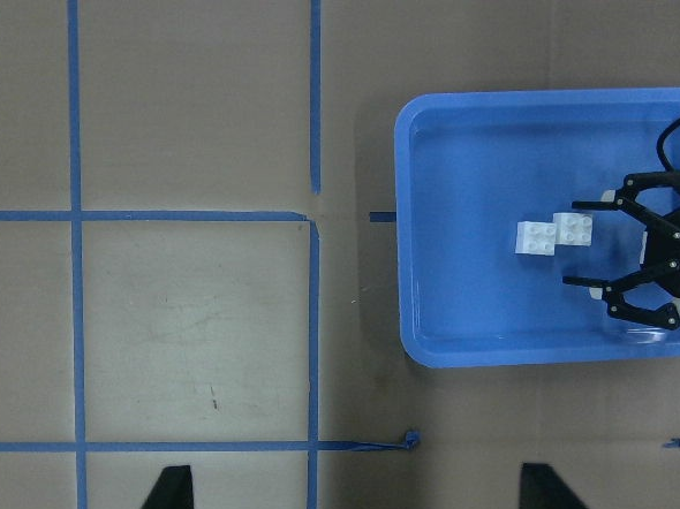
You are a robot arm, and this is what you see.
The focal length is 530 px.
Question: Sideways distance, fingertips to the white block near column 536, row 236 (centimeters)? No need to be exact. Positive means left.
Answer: -20

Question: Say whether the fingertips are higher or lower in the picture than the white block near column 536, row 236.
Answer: lower

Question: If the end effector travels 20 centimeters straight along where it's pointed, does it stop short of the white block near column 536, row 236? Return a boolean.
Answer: true

